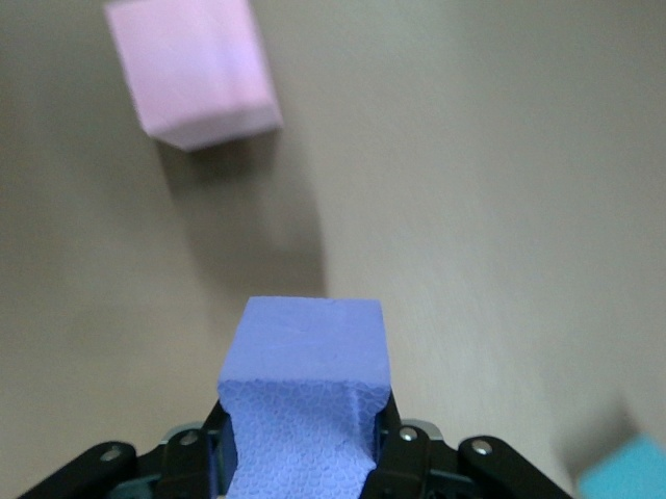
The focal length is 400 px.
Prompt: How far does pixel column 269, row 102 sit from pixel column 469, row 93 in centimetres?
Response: roughly 12.9 centimetres

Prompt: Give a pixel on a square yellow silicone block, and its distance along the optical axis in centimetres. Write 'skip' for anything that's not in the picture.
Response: skip

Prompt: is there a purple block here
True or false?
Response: true

